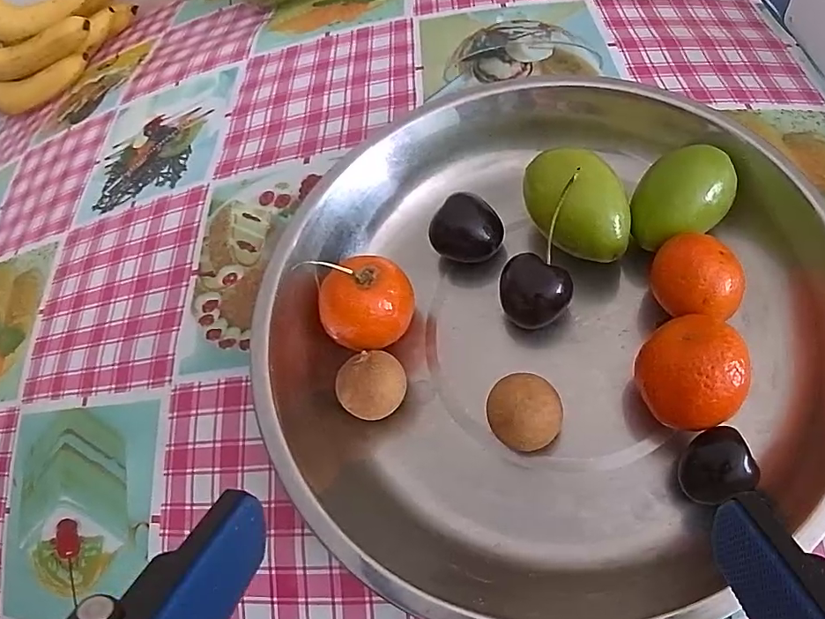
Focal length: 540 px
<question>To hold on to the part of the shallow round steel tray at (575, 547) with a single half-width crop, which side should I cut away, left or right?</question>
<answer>left</answer>
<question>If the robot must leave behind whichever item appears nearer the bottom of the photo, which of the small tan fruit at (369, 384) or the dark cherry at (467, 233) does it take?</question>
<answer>the dark cherry</answer>
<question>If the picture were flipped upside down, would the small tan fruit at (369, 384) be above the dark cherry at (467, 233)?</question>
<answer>yes</answer>
